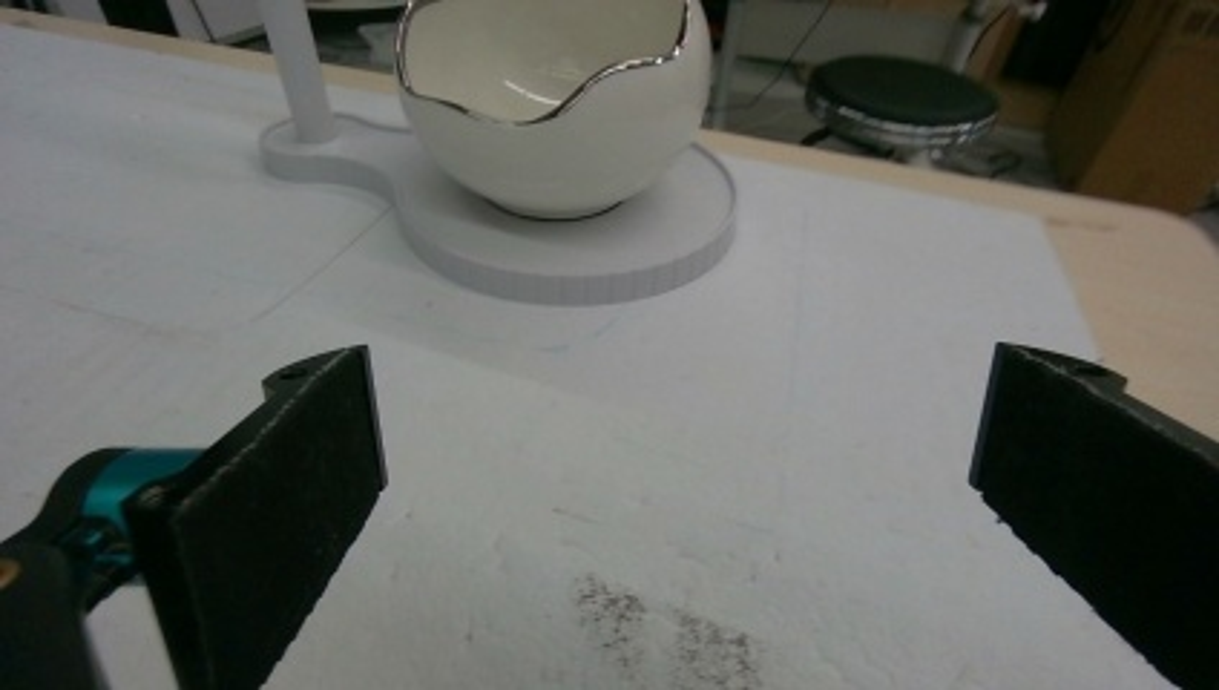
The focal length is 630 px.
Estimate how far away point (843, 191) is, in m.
0.35
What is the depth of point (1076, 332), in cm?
26.6
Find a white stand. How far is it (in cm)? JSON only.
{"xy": [625, 254], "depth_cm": 26.3}
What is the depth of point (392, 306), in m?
0.26
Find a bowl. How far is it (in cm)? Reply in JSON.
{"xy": [495, 53], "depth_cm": 31.0}
